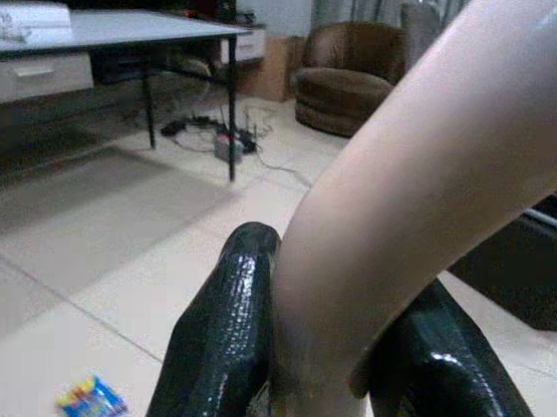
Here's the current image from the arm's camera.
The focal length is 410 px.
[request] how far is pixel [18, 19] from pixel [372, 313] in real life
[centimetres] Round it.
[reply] 142cm
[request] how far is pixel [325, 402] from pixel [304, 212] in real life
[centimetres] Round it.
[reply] 3cm
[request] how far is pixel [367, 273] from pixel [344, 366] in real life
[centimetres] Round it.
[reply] 2cm
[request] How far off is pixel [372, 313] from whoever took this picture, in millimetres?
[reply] 62mm
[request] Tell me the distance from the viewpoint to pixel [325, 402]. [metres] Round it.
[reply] 0.07m
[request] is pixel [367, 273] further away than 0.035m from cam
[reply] yes
